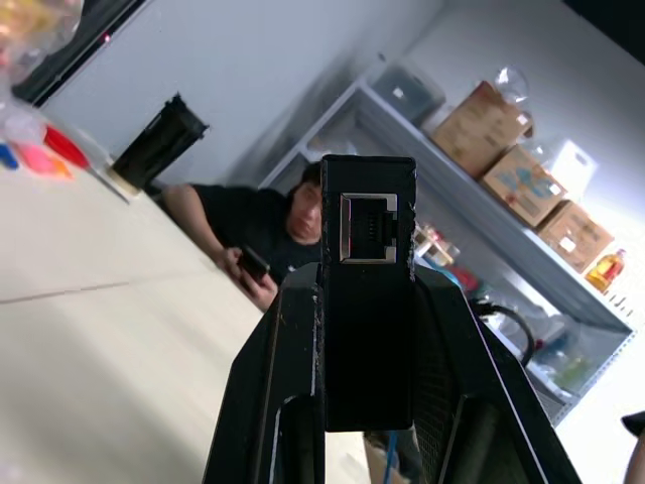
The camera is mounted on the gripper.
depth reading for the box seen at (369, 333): 84mm
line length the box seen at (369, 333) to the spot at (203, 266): 680mm
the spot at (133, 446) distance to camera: 254mm
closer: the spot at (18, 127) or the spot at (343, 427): the spot at (343, 427)
